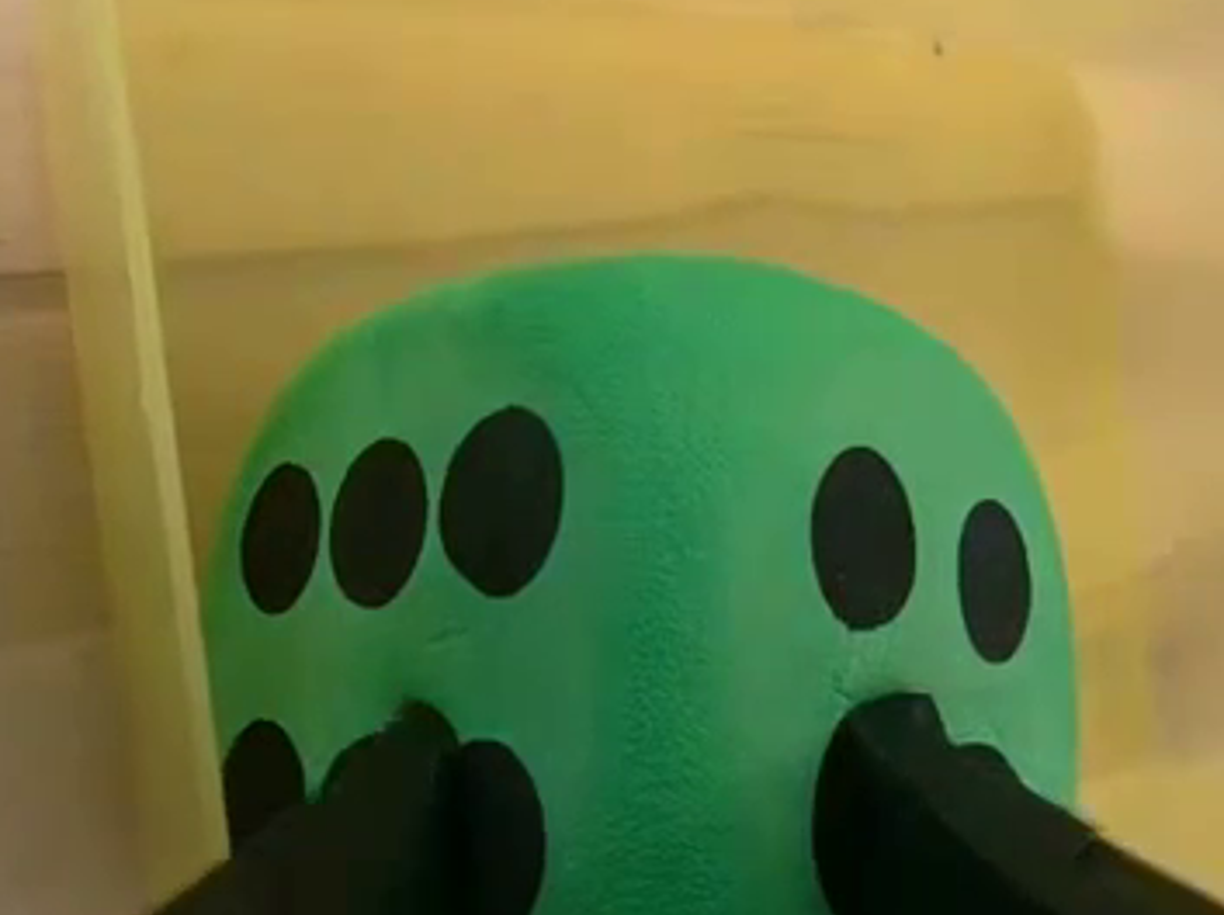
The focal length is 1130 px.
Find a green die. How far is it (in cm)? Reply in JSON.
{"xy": [639, 681], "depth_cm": 9.1}
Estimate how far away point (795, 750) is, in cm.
9.3
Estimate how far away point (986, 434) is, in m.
0.112
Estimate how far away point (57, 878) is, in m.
0.148
